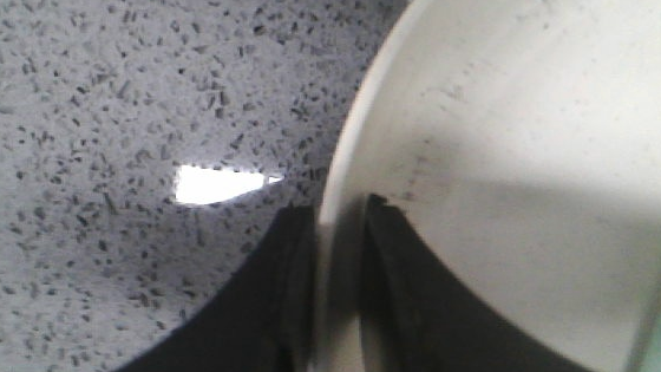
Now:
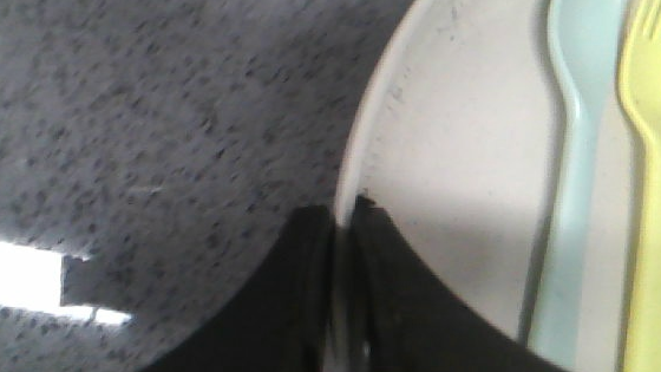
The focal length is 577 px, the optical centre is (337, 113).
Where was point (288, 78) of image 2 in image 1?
[313, 26]
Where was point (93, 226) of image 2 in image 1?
[99, 246]
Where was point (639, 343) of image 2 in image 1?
out of view
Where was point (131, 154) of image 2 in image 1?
[127, 154]
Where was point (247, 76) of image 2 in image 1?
[256, 31]
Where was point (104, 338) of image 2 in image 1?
out of view
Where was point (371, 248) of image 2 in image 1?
on the gripper
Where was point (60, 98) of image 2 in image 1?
[36, 95]
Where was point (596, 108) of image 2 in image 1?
out of view
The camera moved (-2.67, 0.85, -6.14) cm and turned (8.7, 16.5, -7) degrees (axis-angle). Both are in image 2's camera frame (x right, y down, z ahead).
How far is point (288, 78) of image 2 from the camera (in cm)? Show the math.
Match in image 1: (313, 26)
Lens distortion: small
With the camera's turn undone = (313, 26) rotated by (-8.7, -16.5, 7) degrees = (147, 100)
Shift in x = 147 - 288 = -141 px
Pixels from centre = 147 - 337 = -190 px
Depth = (focal length * move right - pixels from centre * move ahead) / shift = (577 * (-2.67) - (-190) * (-6.14)) / (-141) = (-1540.59 - 1166.6) / (-141) = -2707.19 / (-141) = 19.2 cm
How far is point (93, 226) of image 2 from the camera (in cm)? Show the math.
Match in image 1: (99, 246)
Lens distortion: small
With the camera's turn undone = (99, 246) rotated by (-8.7, -16.5, 7) degrees = (-175, 330)
Shift in x = -175 - 93 = -268 px
Pixels from centre = -175 - 337 = -512 px
Depth = (focal length * move right - pixels from centre * move ahead) / shift = (577 * (-2.67) - (-512) * (-6.14)) / (-268) = (-1540.59 - 3143.68) / (-268) = -4684.27 / (-268) = 17.5 cm
